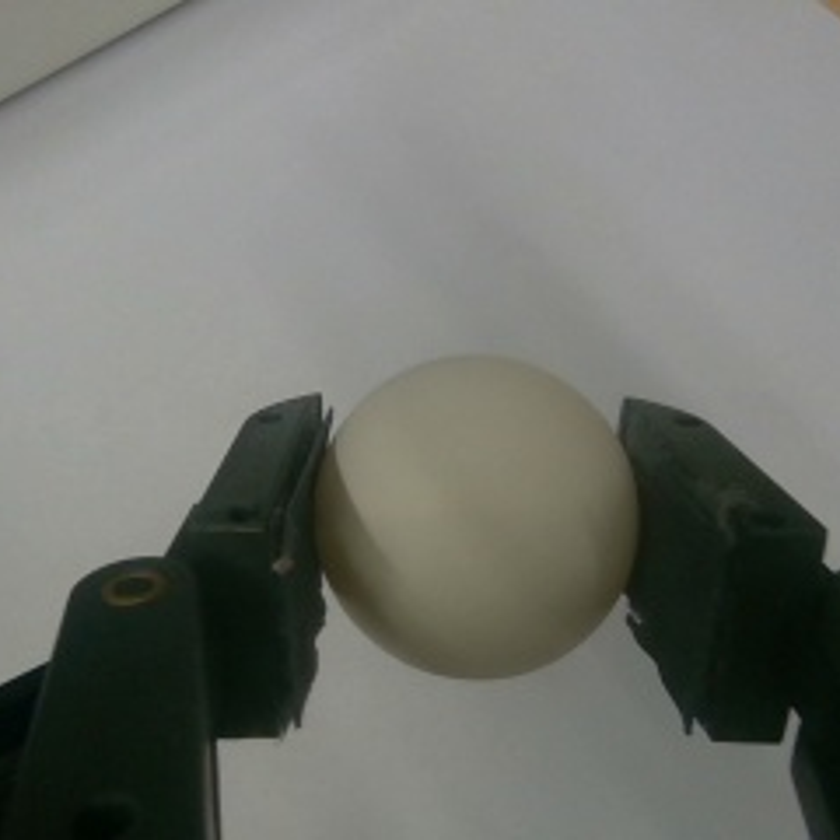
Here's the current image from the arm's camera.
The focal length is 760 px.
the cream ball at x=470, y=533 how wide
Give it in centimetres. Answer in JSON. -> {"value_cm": 3.7}
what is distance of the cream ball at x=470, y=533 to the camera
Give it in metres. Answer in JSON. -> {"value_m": 0.084}
